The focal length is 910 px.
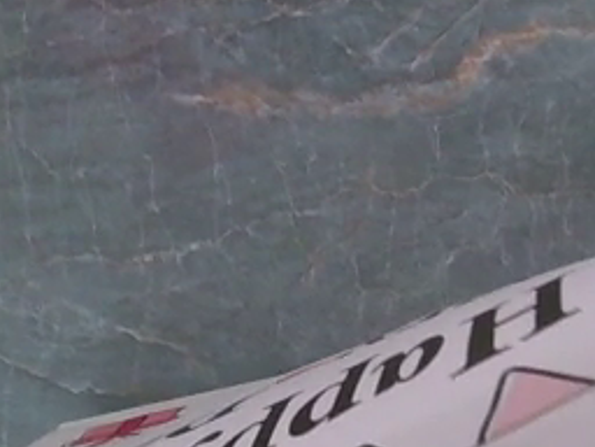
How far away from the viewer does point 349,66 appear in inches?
11.99

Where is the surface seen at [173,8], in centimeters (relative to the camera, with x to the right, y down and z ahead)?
(-4.0, -7.0, 32.0)

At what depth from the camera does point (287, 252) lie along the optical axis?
301mm

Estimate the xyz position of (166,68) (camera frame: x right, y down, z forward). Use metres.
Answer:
(-0.042, -0.050, 0.318)

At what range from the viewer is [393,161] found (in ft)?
0.975

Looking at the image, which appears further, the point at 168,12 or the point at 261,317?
the point at 168,12

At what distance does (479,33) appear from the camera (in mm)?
297

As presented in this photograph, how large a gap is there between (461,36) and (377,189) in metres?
0.056

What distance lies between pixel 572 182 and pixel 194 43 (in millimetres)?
133

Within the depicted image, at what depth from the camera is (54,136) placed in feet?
1.059

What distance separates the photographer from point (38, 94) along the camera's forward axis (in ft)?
1.069

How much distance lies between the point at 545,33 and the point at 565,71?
0.014 meters

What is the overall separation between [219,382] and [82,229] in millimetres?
69

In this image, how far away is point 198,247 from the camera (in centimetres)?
30.7

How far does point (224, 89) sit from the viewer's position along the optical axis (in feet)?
1.025

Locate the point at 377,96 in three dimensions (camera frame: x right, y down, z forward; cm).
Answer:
(2.7, -4.0, 30.1)

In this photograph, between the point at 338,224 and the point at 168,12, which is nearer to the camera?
the point at 338,224

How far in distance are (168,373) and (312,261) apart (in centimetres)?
6.0

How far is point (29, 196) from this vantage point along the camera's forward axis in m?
0.322

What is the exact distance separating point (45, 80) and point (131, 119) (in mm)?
33
